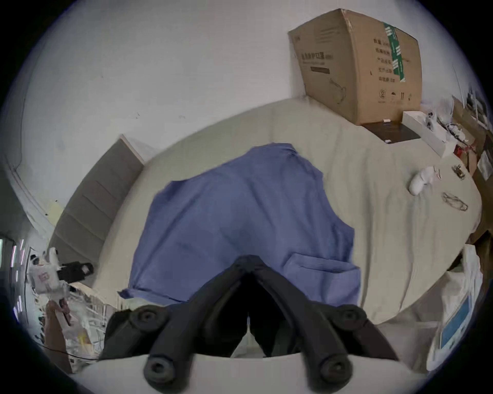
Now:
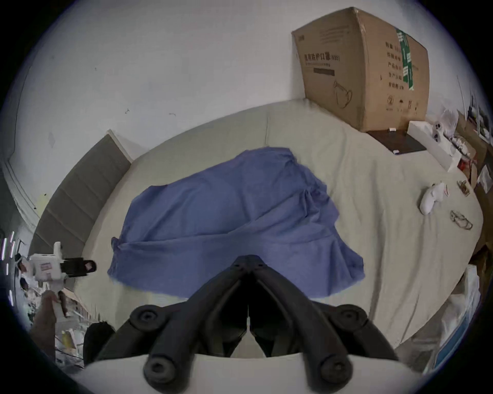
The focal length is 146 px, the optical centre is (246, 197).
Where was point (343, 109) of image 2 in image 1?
[339, 105]
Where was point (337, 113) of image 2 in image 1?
[334, 108]
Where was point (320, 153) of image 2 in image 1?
[318, 146]
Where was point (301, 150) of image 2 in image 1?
[301, 144]
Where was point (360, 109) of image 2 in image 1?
[354, 104]
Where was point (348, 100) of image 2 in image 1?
[343, 96]
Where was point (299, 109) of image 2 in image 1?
[300, 106]
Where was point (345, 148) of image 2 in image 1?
[340, 141]
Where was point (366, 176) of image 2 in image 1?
[358, 164]
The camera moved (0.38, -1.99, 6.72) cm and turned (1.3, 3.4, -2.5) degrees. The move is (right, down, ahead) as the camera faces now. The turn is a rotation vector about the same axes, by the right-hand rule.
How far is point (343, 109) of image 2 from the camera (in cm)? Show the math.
Same point in image 1: (339, 105)
Lens distortion: too large to triangulate
Depth by eye ≈ 46.9 cm
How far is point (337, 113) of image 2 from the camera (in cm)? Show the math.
Same point in image 1: (334, 108)
Lens distortion: too large to triangulate
Depth by eye ≈ 52.6 cm
